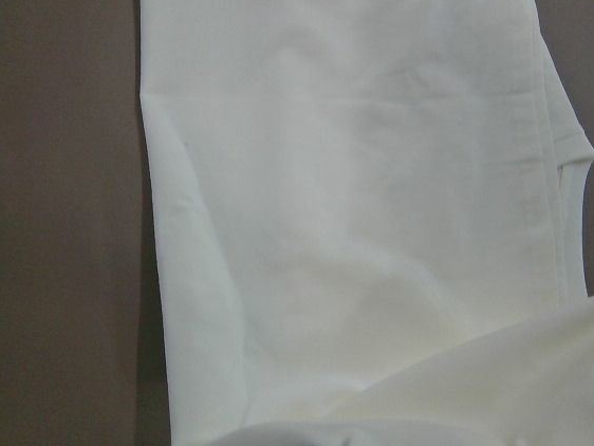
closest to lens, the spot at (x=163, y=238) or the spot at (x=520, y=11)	the spot at (x=163, y=238)
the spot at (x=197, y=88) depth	310mm
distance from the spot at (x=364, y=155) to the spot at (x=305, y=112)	50mm
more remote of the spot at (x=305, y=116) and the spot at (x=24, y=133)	the spot at (x=305, y=116)
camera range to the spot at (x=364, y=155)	336mm
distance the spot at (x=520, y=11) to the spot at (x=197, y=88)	264mm
